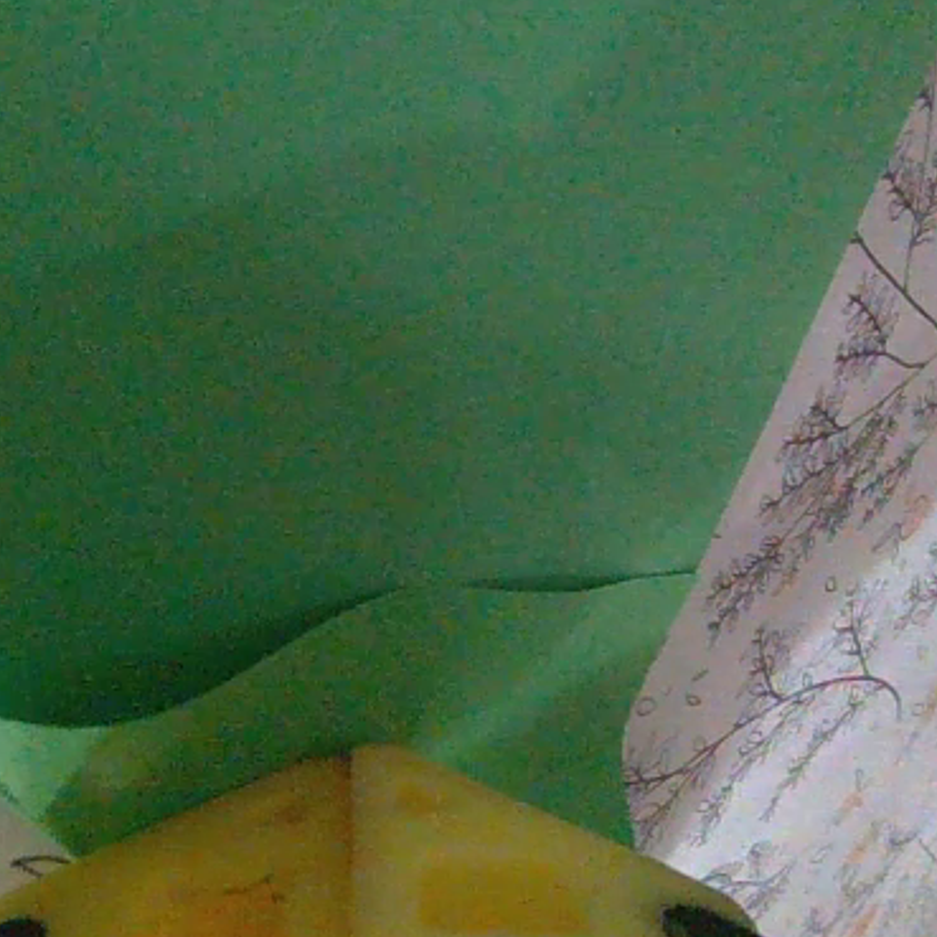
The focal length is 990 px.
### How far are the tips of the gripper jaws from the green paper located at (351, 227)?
about 0.06 metres

